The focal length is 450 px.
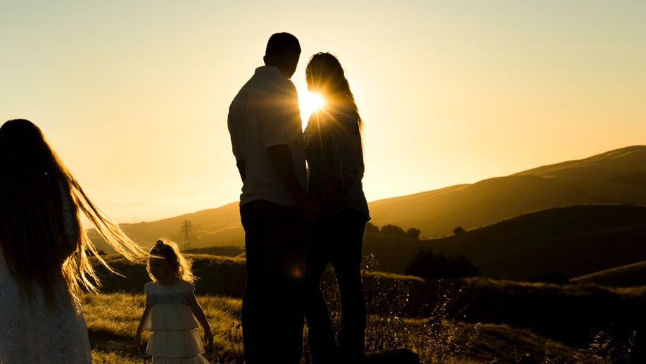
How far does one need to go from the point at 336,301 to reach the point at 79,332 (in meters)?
3.16

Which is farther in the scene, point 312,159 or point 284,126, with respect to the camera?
point 312,159

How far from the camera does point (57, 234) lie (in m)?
2.67

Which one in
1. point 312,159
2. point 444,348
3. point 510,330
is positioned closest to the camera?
point 312,159

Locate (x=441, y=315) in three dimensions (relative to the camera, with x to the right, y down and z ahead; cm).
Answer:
(130, 146, 493)

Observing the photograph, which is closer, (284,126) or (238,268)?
(284,126)

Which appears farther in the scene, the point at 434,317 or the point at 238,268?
the point at 238,268

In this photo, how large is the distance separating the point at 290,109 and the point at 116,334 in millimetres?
10571

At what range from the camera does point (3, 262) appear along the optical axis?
2544mm

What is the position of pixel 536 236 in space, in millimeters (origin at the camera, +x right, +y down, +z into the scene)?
(27362, 7024, 58150)

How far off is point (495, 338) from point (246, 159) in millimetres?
17020

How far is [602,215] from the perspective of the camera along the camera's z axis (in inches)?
2405

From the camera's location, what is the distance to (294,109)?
9.31ft

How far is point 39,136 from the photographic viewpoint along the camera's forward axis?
108 inches

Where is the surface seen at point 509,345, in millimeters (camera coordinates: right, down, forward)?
(6850, 6016, 16664)

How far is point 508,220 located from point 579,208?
415 inches

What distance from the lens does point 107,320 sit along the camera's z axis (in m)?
12.5

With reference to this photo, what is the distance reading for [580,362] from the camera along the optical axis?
4.46m

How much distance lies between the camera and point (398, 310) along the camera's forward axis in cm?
528

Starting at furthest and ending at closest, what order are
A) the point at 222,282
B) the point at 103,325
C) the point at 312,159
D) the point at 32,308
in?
the point at 222,282 → the point at 103,325 → the point at 312,159 → the point at 32,308

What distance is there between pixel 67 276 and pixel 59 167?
0.69 m

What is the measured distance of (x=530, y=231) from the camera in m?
59.5

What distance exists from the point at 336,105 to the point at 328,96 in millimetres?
123
